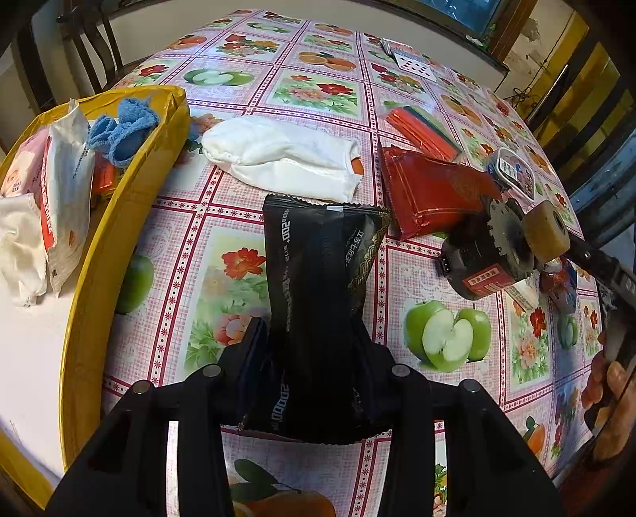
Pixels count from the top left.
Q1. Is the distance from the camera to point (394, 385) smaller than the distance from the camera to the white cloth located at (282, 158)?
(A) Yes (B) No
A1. A

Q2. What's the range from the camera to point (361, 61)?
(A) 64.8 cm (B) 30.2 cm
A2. B

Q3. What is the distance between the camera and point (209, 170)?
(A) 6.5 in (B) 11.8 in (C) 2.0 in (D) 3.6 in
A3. A

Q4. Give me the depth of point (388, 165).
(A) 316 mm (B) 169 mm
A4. B

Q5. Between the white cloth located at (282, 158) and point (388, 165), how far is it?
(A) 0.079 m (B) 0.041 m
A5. A

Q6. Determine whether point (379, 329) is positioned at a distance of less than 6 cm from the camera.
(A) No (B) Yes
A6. A

